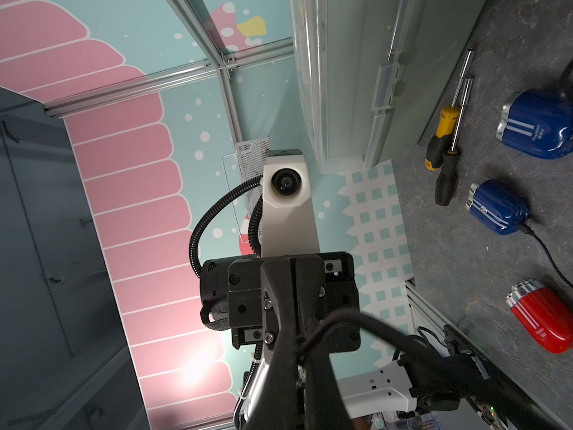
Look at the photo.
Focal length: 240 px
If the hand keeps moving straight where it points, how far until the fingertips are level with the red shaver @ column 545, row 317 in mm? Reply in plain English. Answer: 132 millimetres.
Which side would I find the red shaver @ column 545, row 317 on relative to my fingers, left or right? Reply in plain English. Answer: Looks like right.
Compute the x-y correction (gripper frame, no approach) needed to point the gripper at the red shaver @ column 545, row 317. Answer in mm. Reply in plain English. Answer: It's 280 millimetres to the right and 137 millimetres down.
